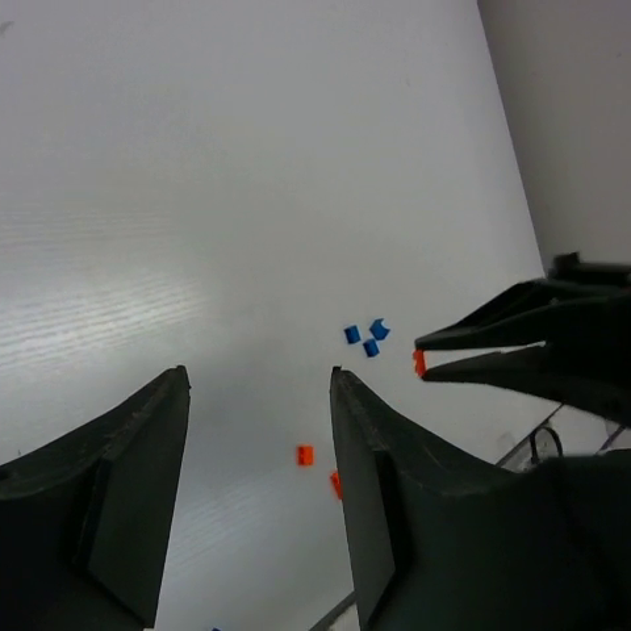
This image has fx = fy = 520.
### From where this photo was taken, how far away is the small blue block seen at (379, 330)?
Depth: 51.2 centimeters.

